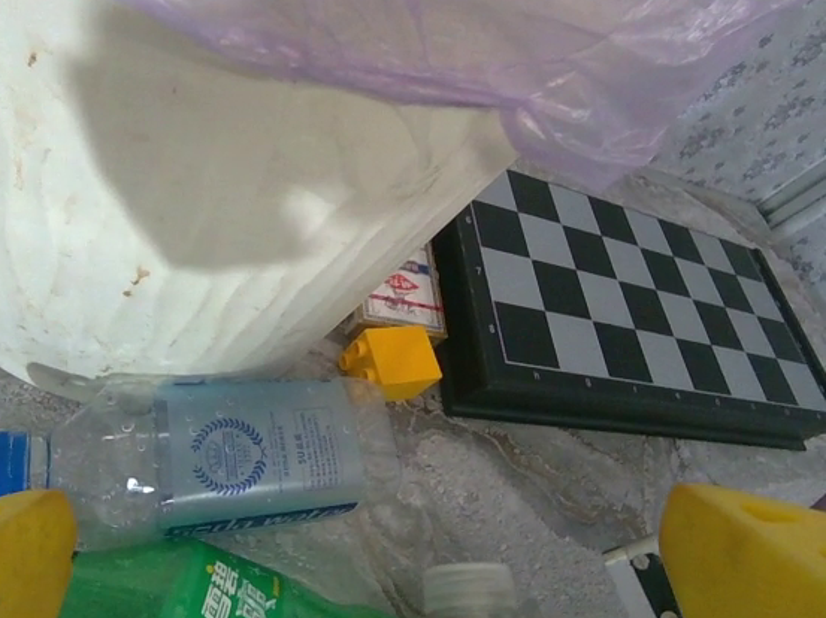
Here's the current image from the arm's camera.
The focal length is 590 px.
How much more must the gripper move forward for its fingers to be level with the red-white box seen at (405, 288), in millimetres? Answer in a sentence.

Counting only the direction the gripper points, the red-white box seen at (405, 288) is ahead of the jaw tips by 252mm.

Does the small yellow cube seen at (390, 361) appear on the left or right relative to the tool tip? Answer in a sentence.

For alignment with the small yellow cube seen at (390, 361), the direction of travel is right.

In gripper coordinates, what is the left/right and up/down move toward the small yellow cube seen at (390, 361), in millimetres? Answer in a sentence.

The sideways and vertical offset from the gripper's axis to the small yellow cube seen at (390, 361) is 15mm right and 88mm down.

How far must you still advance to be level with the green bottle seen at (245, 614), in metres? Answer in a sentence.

The axial distance from the jaws to the green bottle seen at (245, 614) is 0.058m.

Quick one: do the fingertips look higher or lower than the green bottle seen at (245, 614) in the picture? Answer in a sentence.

The fingertips are higher in the picture.

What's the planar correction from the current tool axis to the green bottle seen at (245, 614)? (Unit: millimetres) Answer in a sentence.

The sideways and vertical offset from the gripper's axis to the green bottle seen at (245, 614) is 38mm left and 102mm down.

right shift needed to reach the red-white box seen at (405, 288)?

Yes

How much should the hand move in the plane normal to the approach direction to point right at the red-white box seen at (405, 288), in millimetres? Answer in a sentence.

The alignment correction needed for the red-white box seen at (405, 288) in the gripper's own frame is 26mm right and 73mm down.

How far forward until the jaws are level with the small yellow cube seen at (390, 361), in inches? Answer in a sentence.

The forward offset of the small yellow cube seen at (390, 361) from the gripper's fingertips along the gripper's axis is 7.6in.

